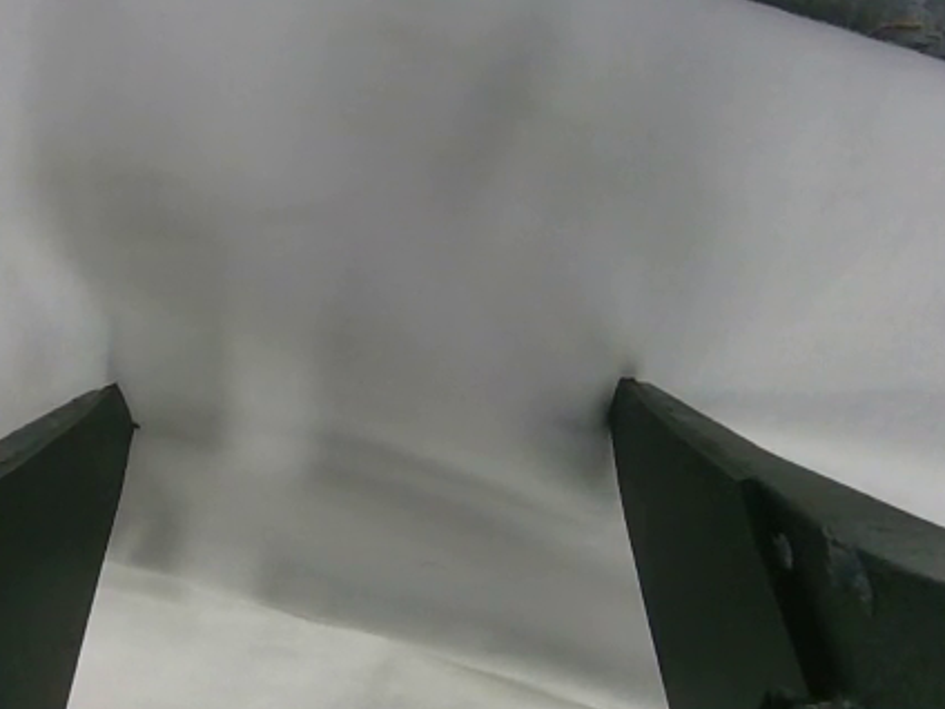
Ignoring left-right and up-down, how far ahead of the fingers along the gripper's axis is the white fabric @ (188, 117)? approximately 3 centimetres
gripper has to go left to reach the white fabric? yes
